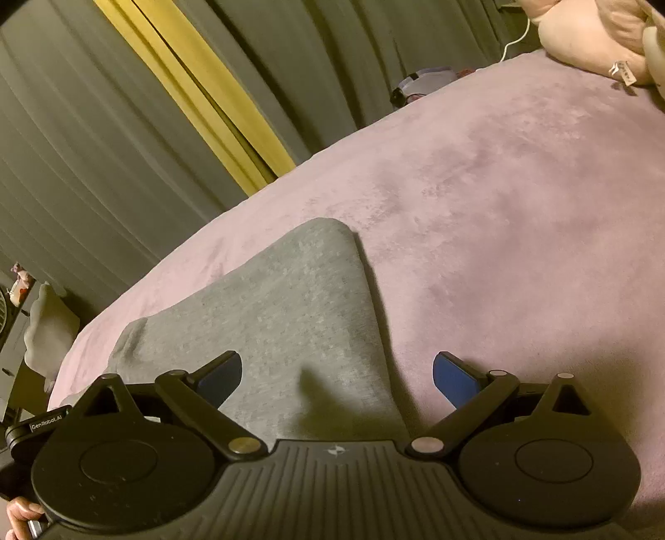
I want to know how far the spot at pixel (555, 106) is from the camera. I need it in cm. Looks like 23.8 centimetres.
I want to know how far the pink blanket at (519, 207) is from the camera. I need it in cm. Looks like 21.1 centimetres.
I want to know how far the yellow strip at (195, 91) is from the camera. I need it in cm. Looks like 88.5 centimetres.
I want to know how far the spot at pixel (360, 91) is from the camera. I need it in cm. Looks like 100.2 centimetres.
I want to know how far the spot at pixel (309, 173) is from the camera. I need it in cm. Looks like 43.7 centimetres.
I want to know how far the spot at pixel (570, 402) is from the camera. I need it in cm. Looks like 6.8 centimetres.
